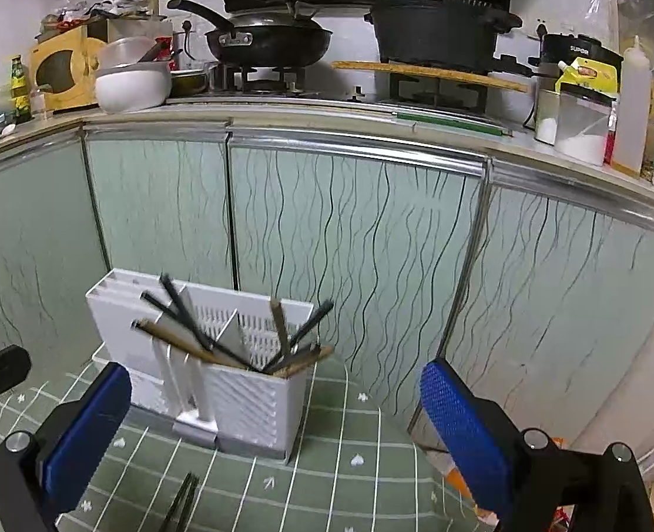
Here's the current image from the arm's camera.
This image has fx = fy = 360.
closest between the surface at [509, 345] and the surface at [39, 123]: surface at [509, 345]
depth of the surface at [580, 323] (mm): 527
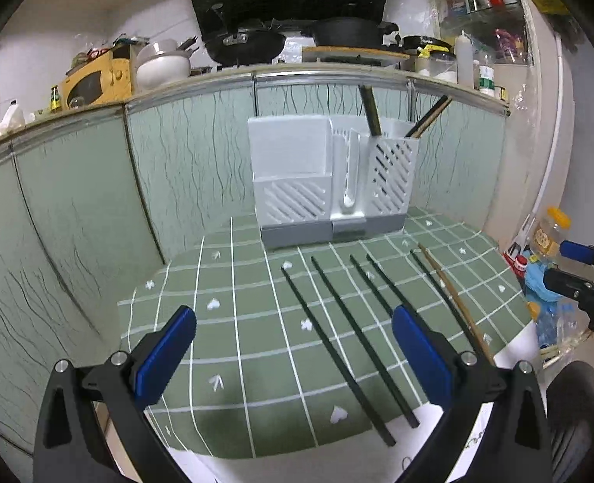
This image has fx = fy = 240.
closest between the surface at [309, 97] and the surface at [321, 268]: surface at [321, 268]
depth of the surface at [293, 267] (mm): 314
